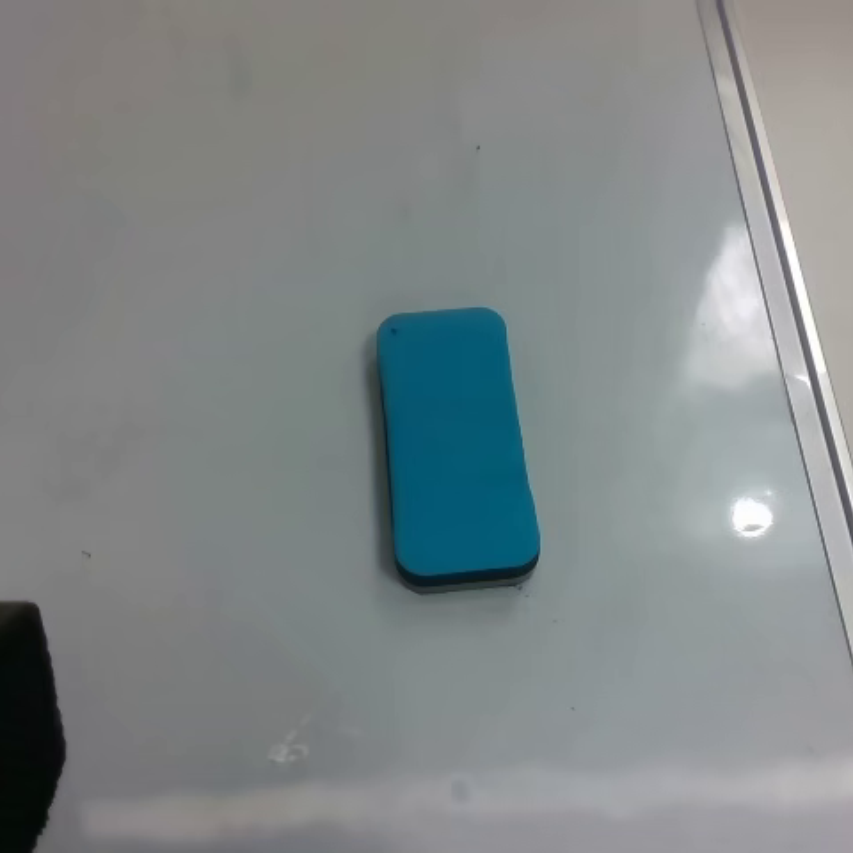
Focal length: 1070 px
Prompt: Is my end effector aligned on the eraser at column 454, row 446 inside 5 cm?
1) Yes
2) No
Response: 2

